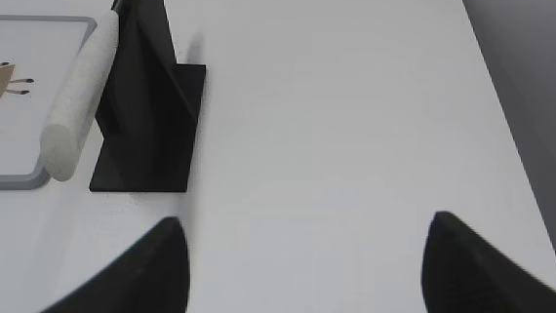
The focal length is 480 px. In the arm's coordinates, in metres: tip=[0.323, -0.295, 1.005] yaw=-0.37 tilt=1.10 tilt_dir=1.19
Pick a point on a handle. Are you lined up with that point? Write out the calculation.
Handle: pixel (80, 95)
Going straight down, the gripper lands: below the picture
Gap right in the picture ≈ -0.123 m
Gap up in the picture ≈ 0.139 m
Picture right, in the arm's axes = (cos(yaw), sin(yaw)) = (cos(-0.37), sin(-0.37)) = (0.932, -0.362)
Picture up, in the arm's axes = (-sin(yaw), cos(yaw)) = (0.362, 0.932)
Move = gap right × picture right + gap up × picture up = -0.123 × (0.932, -0.362) + 0.139 × (0.362, 0.932) = (-0.064, 0.174) m
New position = tip + move = (0.323, -0.295) + (-0.064, 0.174) = (0.259, -0.121) m
Distance to move = √((-0.064)² + 0.174²) = 0.185 m
Lined up (within 0.02 m)? 0.185 ≥ 0.02, so no
